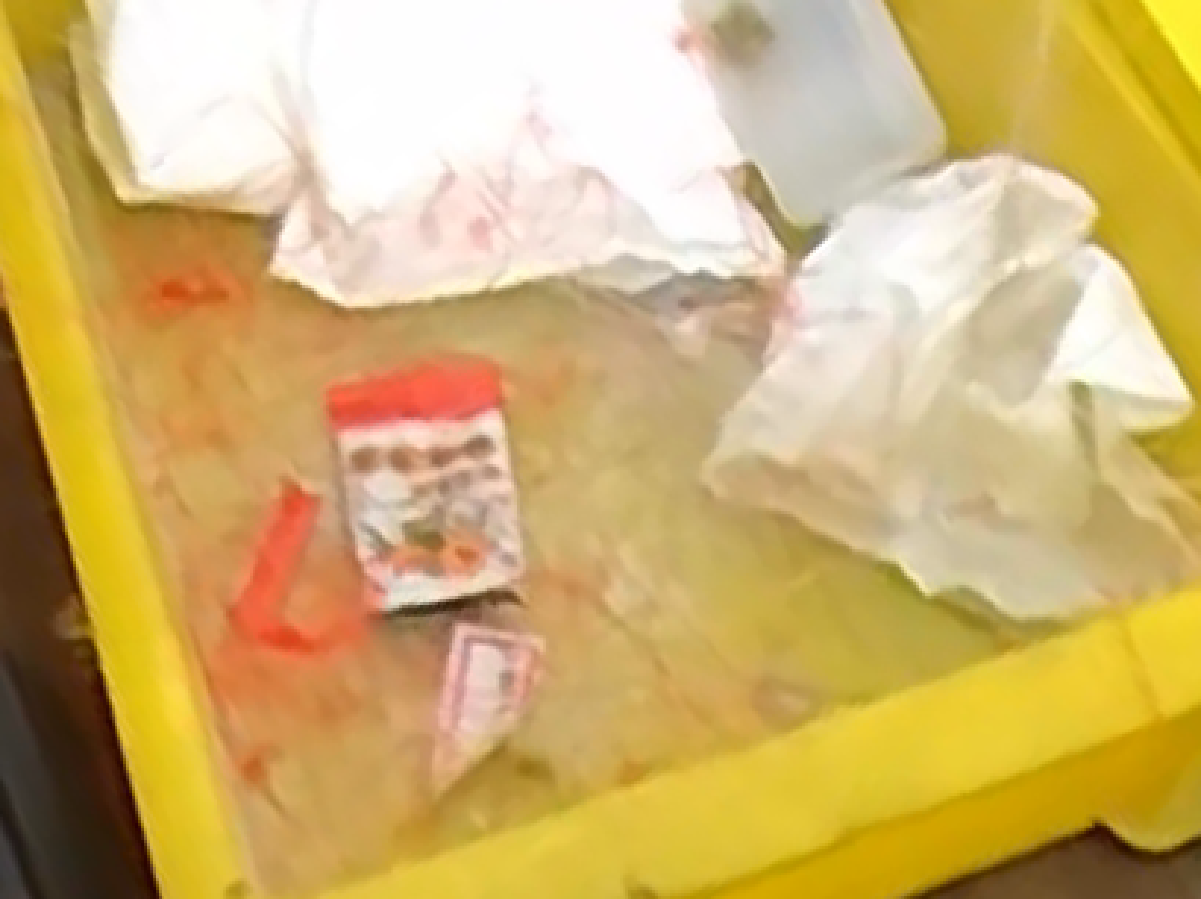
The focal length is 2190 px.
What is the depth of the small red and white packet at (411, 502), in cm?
36.4
